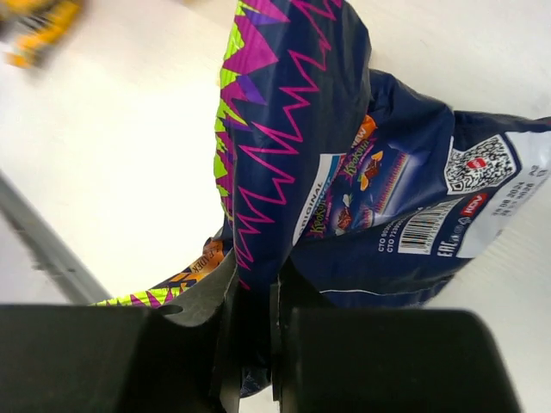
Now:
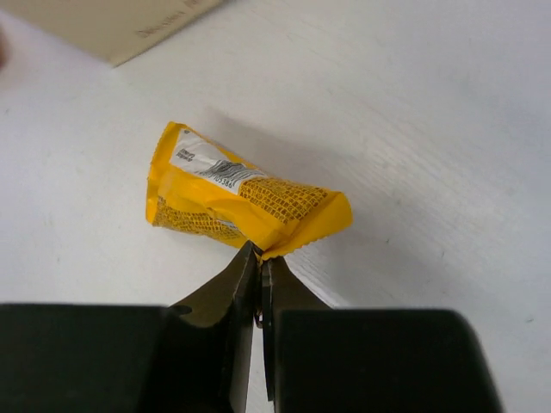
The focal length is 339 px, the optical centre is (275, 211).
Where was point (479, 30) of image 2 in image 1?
out of view
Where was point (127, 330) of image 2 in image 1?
on the gripper
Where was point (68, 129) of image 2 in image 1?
[122, 61]
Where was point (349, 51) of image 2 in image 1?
out of view
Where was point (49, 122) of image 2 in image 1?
[108, 59]
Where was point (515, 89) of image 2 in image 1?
out of view
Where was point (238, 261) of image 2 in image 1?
on the gripper
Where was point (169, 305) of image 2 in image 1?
on the gripper
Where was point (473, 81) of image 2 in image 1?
out of view
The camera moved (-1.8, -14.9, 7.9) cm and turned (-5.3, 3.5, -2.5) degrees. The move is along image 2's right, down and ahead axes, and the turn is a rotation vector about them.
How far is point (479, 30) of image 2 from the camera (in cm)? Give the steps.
In image 1: out of view, so can't triangulate
Depth by eye ≈ 19.1 cm
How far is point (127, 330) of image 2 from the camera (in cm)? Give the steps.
In image 1: it moves with the camera, so can't triangulate
Depth by eye ≈ 3.6 cm
